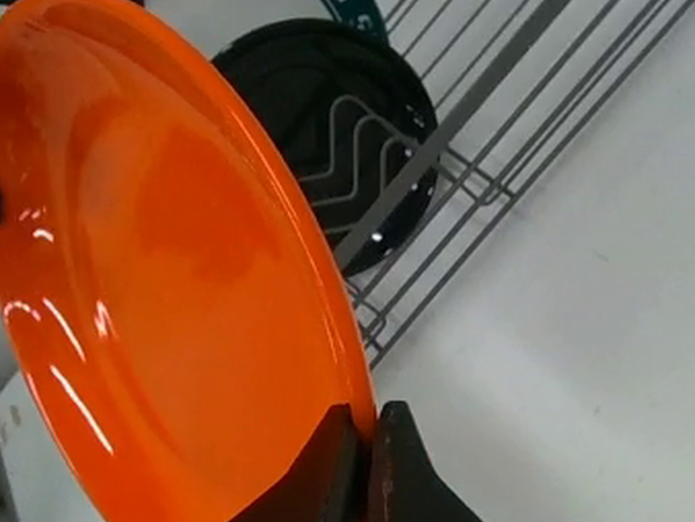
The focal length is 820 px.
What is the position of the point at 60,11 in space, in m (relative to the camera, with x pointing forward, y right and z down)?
(0.171, -0.058, -0.050)

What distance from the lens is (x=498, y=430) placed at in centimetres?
39.5

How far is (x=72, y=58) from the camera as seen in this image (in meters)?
0.183

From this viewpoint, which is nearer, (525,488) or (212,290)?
(212,290)

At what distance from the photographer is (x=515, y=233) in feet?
1.462

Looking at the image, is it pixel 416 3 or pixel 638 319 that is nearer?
pixel 638 319

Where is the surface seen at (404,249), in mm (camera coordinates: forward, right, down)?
(489, 34, -6)

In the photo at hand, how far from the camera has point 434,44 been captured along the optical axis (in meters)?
0.560

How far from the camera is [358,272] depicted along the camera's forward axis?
0.486 metres

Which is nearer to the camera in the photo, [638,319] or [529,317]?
[638,319]

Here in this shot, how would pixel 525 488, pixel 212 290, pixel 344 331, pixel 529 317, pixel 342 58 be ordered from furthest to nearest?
pixel 342 58, pixel 529 317, pixel 525 488, pixel 212 290, pixel 344 331

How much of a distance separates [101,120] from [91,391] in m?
0.080

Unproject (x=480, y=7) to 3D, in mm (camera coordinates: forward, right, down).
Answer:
(545, 88, -168)

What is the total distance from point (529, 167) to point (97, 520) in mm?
378

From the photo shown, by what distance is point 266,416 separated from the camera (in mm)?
180

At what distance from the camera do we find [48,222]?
0.736ft

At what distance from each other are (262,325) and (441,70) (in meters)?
0.403

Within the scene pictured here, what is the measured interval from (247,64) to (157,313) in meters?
0.259

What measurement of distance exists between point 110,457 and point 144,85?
10.8 centimetres

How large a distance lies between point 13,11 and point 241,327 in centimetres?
8.3

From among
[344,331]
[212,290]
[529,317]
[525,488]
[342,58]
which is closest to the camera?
[344,331]

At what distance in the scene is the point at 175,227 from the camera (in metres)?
0.190

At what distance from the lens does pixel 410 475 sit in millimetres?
103
